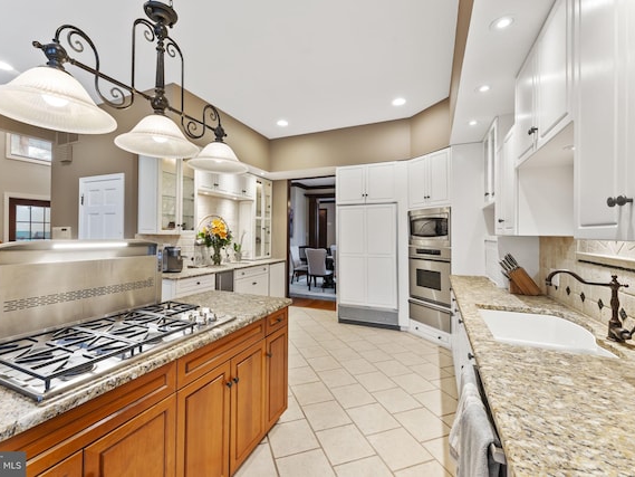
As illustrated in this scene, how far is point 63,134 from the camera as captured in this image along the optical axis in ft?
12.9

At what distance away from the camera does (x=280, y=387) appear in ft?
6.60

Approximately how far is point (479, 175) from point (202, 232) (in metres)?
3.50

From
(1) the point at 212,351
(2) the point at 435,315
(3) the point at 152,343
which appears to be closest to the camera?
(3) the point at 152,343

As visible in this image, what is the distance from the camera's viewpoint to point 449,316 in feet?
11.5

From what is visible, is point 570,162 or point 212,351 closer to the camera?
point 212,351

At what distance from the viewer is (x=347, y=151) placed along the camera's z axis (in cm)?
447

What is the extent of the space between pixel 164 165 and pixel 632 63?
3545 millimetres

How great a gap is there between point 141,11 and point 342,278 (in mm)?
3674

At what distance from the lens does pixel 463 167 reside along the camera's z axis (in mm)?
3481

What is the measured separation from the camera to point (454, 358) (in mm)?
2754

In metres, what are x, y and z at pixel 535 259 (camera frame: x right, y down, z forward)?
(1.78, 0.17, 2.47)

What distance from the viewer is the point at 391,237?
4138 mm

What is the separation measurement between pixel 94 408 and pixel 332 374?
233 cm

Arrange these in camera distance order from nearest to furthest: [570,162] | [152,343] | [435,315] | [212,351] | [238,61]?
[152,343] → [212,351] → [570,162] → [238,61] → [435,315]

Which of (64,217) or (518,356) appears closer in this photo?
(518,356)

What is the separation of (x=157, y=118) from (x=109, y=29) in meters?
1.74

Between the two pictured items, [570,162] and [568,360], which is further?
[570,162]

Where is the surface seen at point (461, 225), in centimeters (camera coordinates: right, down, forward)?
(167, -16, 347)

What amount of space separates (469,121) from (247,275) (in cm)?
322

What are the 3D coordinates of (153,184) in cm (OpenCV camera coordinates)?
(-186, -60, 320)

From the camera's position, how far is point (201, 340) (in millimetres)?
1251

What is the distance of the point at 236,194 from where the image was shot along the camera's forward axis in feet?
14.3
